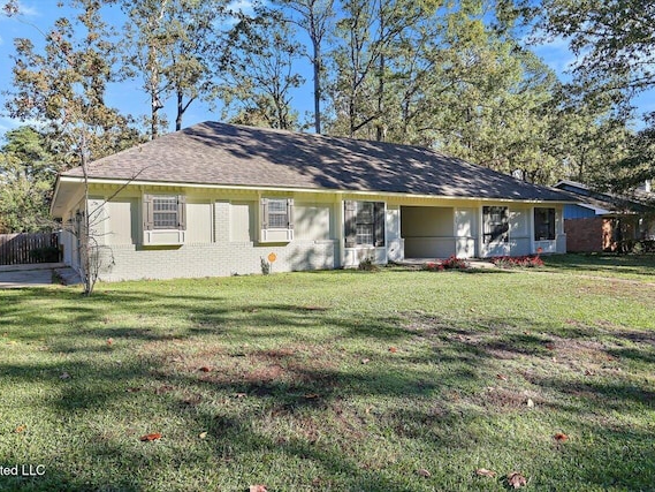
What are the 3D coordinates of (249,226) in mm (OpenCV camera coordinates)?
(-2353, -588, 12549)

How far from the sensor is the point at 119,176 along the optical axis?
10255mm

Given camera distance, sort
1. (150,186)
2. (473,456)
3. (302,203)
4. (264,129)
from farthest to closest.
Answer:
(264,129)
(302,203)
(150,186)
(473,456)

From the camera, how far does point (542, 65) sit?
33427 millimetres

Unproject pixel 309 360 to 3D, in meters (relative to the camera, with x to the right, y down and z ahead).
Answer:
(-0.19, 1.17, 4.30)

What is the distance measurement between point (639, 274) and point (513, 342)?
31.4 ft

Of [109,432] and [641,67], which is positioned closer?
[109,432]

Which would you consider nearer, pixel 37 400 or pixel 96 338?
pixel 37 400

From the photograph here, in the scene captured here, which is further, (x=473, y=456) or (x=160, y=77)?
(x=160, y=77)

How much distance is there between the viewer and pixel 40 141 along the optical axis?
31.4m

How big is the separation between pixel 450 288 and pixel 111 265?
831 cm

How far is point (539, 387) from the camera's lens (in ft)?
12.6

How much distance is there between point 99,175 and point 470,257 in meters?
13.9

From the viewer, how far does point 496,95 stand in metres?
27.6

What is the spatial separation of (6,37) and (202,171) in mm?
5151

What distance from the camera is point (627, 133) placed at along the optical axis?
69.9 feet

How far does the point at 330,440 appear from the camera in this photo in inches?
110

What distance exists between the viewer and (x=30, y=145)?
3325 cm

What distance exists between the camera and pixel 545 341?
5.23 metres

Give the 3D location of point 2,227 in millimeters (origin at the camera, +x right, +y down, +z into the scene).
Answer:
(-19637, -1115, 24810)

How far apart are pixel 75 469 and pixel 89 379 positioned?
4.74ft

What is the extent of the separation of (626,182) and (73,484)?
22864mm

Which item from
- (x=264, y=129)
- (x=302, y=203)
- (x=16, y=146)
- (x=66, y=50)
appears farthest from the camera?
(x=16, y=146)
